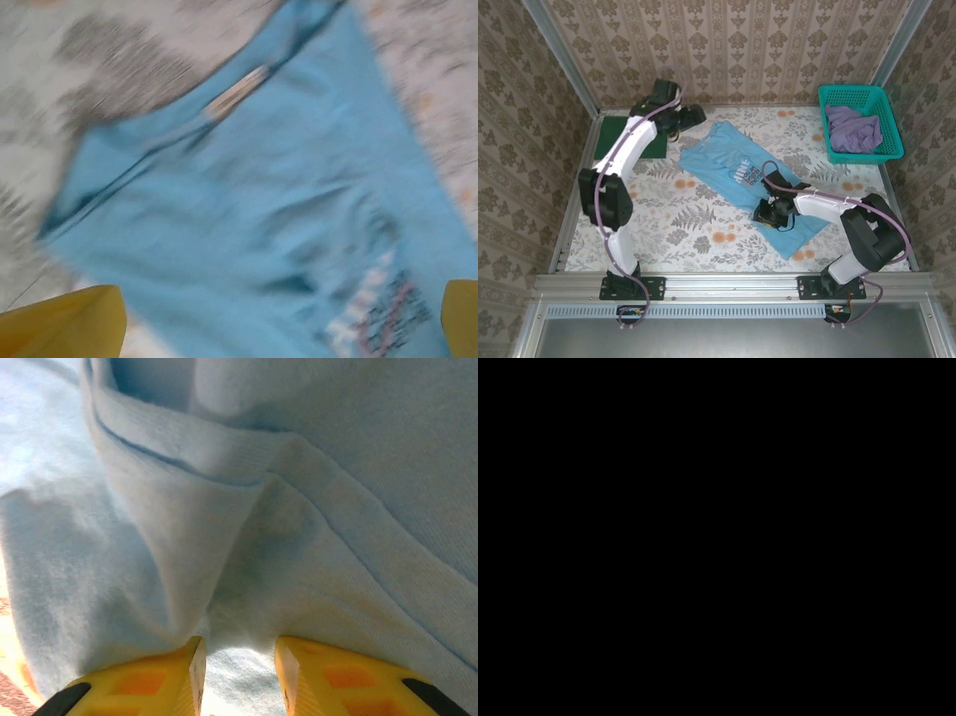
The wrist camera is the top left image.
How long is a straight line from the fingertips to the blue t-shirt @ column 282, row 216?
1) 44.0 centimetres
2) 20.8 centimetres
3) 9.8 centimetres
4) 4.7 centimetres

2

